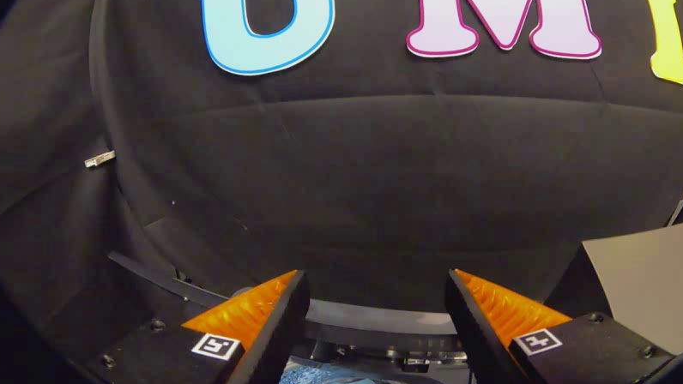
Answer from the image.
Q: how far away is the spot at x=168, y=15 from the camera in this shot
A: Approximately 43.2 centimetres.
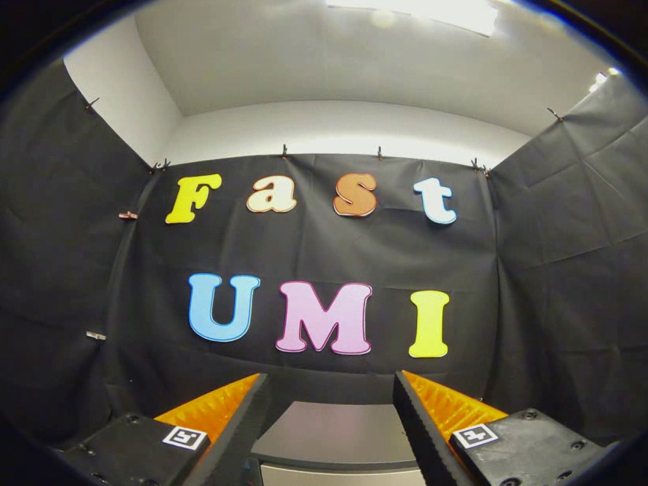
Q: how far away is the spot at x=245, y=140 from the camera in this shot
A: Approximately 195.1 centimetres.
